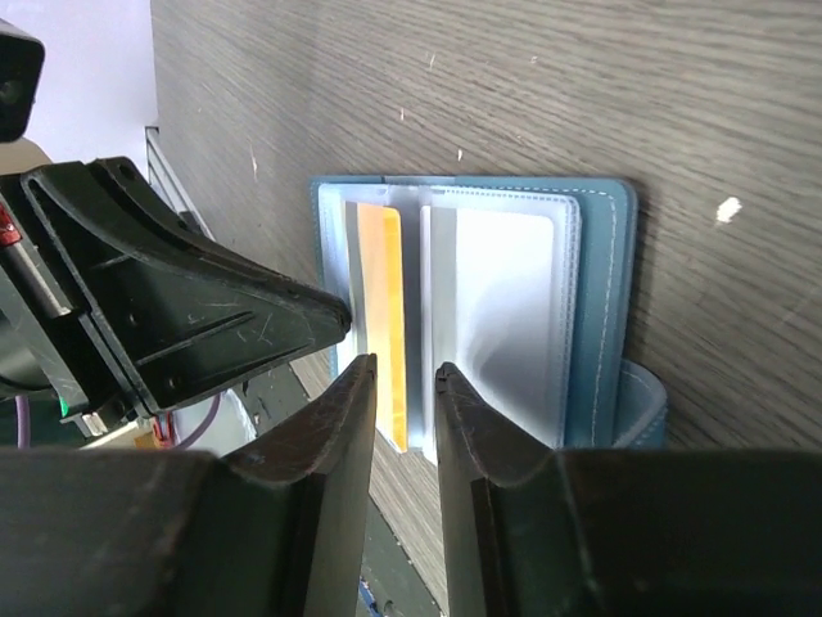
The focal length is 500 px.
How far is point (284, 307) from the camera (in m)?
0.197
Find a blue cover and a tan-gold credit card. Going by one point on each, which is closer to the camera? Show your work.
Blue cover: pixel (604, 418), depth: about 11.9 cm
Tan-gold credit card: pixel (378, 224), depth: about 17.0 cm
Depths: 11.9 < 17.0
Closer: blue cover
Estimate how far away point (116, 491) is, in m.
0.032
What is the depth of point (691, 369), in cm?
10.5
